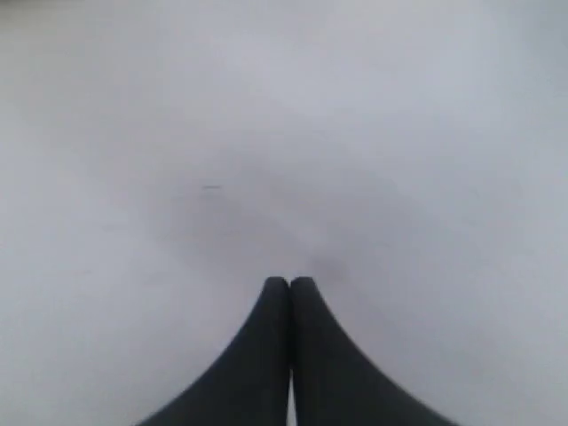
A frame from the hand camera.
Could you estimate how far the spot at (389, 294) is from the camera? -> 15.6 centimetres
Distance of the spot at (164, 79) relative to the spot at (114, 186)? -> 4.5 centimetres
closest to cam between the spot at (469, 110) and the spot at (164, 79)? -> the spot at (164, 79)
